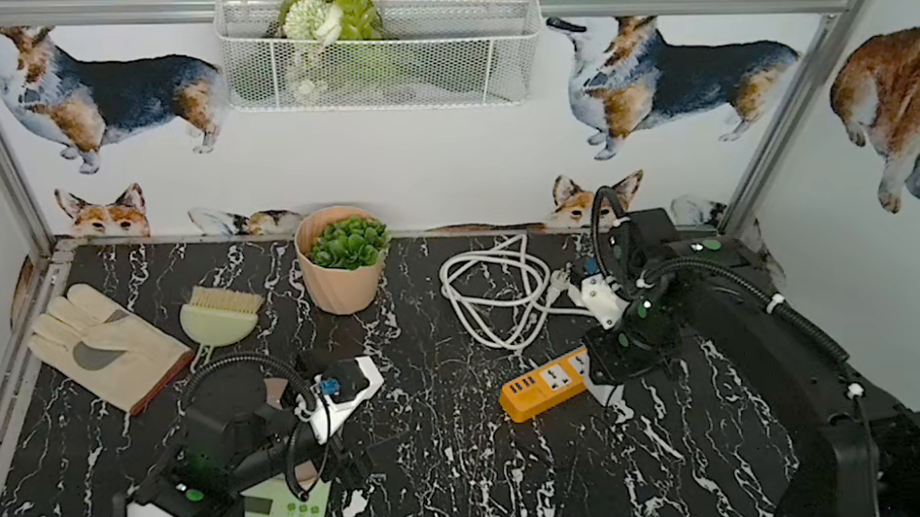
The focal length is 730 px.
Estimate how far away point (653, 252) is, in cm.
68.2
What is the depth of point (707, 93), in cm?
108.2
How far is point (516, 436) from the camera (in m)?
0.992
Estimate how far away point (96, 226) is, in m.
1.260
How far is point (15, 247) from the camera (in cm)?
122.2
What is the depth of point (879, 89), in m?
0.936
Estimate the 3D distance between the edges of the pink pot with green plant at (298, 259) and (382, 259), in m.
0.123
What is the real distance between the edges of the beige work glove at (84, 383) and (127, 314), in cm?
12.4
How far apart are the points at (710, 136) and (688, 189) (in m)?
0.111
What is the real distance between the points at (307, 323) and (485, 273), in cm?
30.5
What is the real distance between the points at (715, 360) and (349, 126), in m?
0.651
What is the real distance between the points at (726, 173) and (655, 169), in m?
0.119
